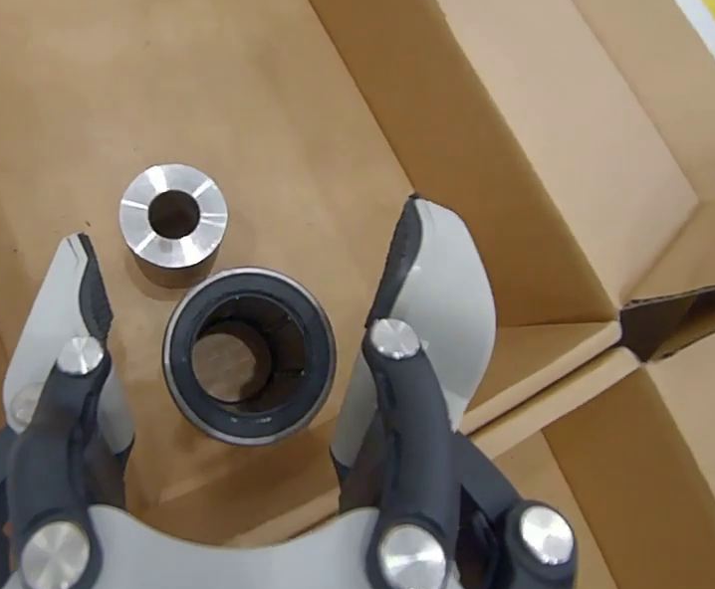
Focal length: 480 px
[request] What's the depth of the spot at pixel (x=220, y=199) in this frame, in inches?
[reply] approximately 6.3 inches
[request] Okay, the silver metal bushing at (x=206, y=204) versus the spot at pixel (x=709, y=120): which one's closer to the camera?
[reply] the silver metal bushing at (x=206, y=204)
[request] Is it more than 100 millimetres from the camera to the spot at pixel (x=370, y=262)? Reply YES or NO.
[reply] YES
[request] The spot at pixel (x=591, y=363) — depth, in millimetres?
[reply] approximately 182 millimetres
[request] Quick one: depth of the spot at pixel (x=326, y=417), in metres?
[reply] approximately 0.214 metres
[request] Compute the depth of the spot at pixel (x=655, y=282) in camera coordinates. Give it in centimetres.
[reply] approximately 19.9 centimetres
